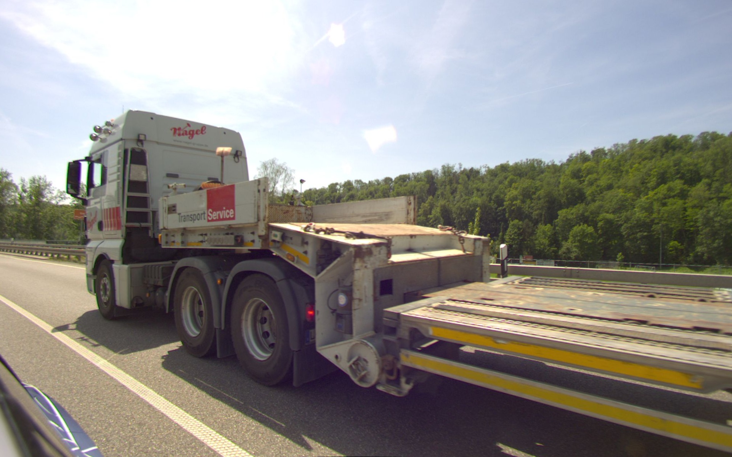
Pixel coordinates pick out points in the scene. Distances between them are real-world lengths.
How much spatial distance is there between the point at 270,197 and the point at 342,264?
109 cm

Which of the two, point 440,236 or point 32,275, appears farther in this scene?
point 32,275

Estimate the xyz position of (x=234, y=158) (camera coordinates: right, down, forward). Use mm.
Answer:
(-2066, -1095, 6257)

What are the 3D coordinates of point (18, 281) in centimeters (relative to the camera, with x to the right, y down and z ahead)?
(-1119, 173, 1245)

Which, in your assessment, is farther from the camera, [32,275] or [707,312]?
[32,275]

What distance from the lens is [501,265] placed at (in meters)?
2.10

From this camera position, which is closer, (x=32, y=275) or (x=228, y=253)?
(x=228, y=253)

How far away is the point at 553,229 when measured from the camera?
159 inches

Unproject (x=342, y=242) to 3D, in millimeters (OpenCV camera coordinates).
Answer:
(-134, 112, 2913)

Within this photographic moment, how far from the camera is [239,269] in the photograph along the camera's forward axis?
6030 millimetres

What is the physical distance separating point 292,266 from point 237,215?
4.33 ft

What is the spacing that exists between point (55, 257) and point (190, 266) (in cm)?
2447

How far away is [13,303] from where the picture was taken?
8.27 m

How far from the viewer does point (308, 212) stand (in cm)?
312

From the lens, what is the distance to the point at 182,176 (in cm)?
541

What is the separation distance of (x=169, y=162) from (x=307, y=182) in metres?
3.12

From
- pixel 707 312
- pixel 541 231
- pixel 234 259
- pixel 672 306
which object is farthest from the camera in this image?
pixel 234 259

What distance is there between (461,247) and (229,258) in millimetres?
4354

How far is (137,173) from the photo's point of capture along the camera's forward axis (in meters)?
5.55

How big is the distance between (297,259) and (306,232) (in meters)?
0.76

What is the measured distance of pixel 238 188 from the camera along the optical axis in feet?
17.7

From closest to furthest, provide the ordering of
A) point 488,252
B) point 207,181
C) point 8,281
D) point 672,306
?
point 488,252
point 672,306
point 207,181
point 8,281

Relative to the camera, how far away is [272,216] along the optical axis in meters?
3.43
